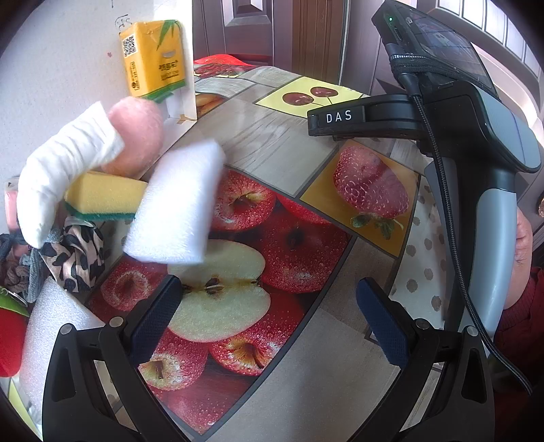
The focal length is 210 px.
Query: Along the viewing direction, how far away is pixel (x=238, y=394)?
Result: roughly 0.080 meters
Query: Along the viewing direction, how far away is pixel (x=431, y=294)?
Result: roughly 0.103 meters
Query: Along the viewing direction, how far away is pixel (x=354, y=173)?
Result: roughly 0.161 meters
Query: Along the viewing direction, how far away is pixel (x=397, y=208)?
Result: roughly 0.142 meters
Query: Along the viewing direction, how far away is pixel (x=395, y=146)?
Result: roughly 0.181 meters
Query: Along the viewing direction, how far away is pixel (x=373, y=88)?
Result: roughly 0.407 meters
